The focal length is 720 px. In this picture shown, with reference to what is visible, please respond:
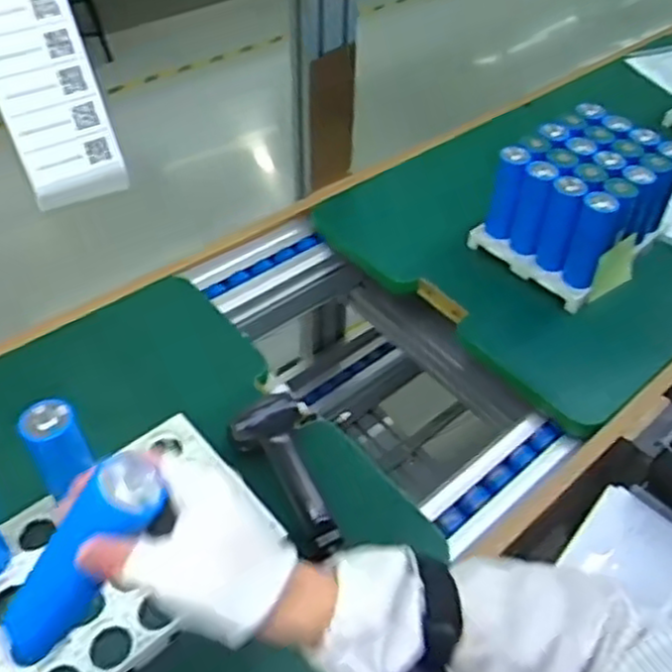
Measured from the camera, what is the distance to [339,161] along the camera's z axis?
1.09 meters

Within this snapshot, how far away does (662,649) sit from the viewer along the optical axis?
1.337 feet

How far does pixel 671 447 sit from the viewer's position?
0.73 metres

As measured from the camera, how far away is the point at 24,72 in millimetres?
409

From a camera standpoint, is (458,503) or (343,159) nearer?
(458,503)

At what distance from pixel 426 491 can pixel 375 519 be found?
0.63 m

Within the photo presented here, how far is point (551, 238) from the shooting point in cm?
87.8

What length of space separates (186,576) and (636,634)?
0.26 meters

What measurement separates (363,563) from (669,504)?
0.45 m

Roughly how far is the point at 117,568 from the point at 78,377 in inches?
17.07

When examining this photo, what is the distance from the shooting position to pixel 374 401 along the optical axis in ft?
4.63

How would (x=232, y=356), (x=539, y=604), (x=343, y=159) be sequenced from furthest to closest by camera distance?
(x=343, y=159), (x=232, y=356), (x=539, y=604)

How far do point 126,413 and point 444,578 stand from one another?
1.478 feet

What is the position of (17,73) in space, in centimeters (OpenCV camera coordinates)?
(-18.1, -15.0, 40.8)

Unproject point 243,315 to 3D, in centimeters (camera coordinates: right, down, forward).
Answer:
(-12.9, -3.0, 101.5)

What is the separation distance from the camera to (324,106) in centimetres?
103.8

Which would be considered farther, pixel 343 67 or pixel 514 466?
pixel 343 67

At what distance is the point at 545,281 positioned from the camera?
0.90 meters

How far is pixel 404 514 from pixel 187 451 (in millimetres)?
223

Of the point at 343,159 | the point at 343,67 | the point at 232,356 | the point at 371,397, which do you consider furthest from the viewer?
the point at 371,397

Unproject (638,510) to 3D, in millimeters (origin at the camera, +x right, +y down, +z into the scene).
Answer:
(306, 175, 723)

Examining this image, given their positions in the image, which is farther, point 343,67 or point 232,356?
point 343,67

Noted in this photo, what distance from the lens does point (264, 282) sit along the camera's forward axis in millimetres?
1008
